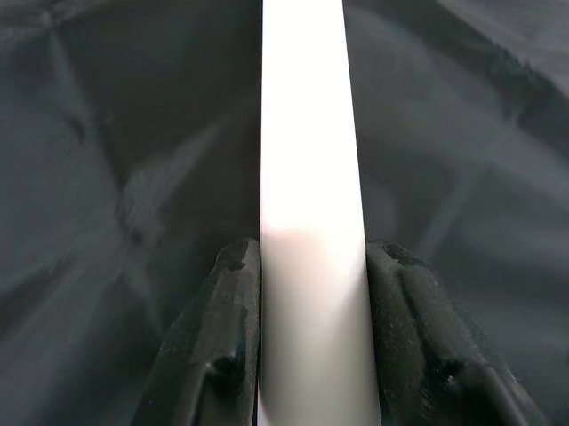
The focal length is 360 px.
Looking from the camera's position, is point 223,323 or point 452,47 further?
point 452,47

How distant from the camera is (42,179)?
0.376 ft

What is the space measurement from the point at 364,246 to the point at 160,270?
0.195 ft

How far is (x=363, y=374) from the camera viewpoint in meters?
0.07

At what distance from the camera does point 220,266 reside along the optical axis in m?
0.08

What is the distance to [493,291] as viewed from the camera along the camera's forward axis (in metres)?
0.11

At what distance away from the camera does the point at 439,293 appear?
66 millimetres

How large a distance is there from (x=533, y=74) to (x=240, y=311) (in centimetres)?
15.8

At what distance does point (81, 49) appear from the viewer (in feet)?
0.44

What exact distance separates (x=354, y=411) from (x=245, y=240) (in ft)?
0.15

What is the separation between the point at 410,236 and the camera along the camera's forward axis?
0.383ft

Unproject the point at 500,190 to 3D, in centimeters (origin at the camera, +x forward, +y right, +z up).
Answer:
(12.6, 7.4, 0.7)

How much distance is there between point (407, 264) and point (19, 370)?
10.0 centimetres

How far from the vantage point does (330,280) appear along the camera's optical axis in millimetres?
80

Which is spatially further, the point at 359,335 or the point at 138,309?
the point at 138,309

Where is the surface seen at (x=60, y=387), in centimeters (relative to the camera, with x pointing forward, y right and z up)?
(9.2, -5.8, -4.5)

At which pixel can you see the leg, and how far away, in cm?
(311,177), 9.3 cm

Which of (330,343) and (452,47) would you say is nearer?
(330,343)
